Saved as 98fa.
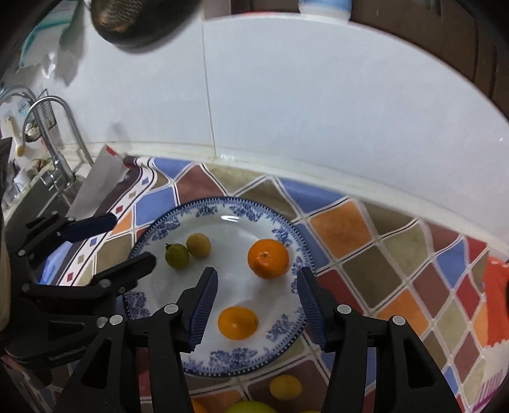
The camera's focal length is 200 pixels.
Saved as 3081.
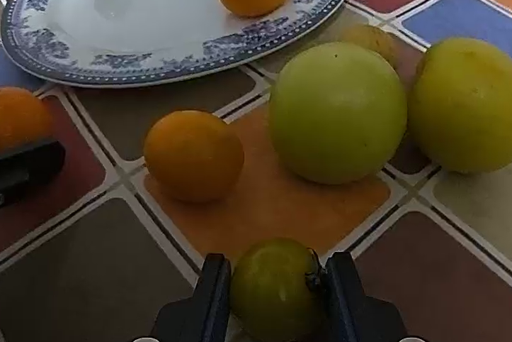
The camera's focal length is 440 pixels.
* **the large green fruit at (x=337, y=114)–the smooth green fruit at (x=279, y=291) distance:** 58 mm
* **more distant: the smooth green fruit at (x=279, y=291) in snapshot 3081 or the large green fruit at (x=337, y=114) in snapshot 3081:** the large green fruit
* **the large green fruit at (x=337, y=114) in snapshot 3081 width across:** 47 mm
